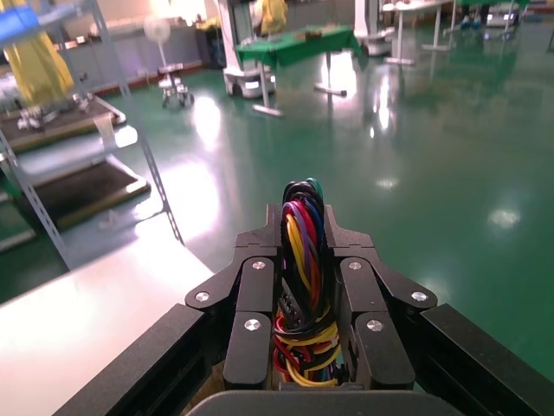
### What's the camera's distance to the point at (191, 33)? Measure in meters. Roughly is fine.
approximately 5.11m

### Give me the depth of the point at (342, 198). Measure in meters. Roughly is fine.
approximately 2.34m

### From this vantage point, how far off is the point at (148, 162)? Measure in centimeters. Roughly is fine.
approximately 164cm

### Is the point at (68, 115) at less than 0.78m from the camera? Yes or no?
no

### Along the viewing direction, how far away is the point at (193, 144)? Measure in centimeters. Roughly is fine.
approximately 334cm

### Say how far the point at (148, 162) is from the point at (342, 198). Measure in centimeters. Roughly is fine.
approximately 120cm

